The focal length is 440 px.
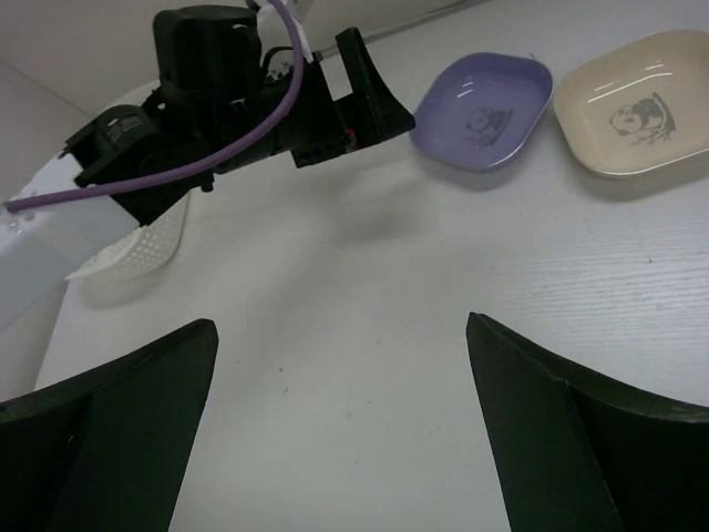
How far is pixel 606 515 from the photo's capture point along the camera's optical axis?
0.228 feet

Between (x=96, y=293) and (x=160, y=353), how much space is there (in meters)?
0.767

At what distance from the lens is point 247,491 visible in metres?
0.486

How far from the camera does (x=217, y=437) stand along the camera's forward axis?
1.741 feet

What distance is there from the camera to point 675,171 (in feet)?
1.301

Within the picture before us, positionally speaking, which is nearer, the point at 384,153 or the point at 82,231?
the point at 82,231

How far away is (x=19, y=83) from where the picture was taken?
32.25 inches

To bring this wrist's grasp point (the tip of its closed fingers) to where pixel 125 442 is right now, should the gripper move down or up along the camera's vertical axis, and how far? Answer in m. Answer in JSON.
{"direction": "down", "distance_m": 0.017}

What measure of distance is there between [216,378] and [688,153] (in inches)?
22.27

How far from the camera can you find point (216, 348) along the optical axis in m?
0.151

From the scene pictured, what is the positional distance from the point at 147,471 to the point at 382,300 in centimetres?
39.8

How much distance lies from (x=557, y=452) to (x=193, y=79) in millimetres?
308

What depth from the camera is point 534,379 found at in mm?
93

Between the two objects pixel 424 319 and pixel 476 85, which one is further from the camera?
pixel 476 85

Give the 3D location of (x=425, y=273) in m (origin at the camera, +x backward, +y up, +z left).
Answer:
(-0.478, -0.004, -0.075)

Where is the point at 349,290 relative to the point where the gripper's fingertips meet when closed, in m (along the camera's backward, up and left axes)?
(-0.367, -0.006, 0.003)

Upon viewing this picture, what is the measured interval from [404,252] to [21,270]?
350 mm

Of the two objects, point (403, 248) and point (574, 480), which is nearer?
point (574, 480)

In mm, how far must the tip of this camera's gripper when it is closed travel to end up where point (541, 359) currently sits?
69

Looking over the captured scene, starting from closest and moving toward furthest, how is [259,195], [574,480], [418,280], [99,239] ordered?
1. [574,480]
2. [99,239]
3. [418,280]
4. [259,195]

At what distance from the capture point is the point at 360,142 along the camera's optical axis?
1.336 ft

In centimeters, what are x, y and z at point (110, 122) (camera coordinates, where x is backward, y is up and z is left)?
(-30.5, 10.3, 17.4)

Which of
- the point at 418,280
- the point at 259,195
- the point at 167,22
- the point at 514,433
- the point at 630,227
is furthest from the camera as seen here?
the point at 259,195

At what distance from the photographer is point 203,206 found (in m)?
0.702

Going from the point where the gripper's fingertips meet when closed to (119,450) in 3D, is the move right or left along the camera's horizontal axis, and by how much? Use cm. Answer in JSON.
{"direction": "left", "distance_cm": 4.3}

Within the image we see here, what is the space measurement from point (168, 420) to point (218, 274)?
1.776 ft

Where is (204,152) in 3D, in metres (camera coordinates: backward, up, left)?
(-0.318, 0.085, 0.111)
